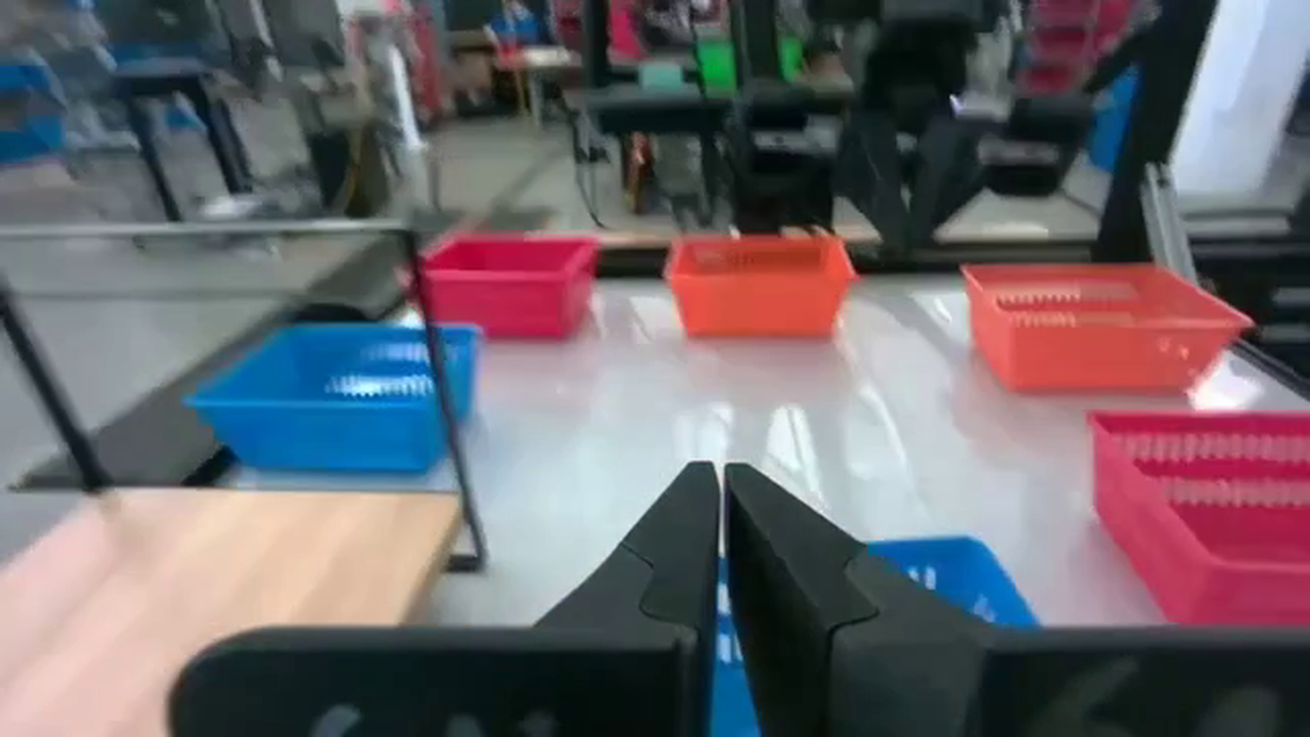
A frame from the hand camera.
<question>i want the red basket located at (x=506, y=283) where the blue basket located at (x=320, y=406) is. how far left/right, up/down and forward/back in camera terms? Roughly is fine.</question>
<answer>left 7 cm, down 9 cm, back 16 cm</answer>
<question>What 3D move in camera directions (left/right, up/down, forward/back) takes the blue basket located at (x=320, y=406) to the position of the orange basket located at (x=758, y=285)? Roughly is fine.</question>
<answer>right 28 cm, up 9 cm, forward 15 cm</answer>
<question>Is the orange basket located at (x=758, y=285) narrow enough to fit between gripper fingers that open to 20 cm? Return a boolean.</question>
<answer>true</answer>
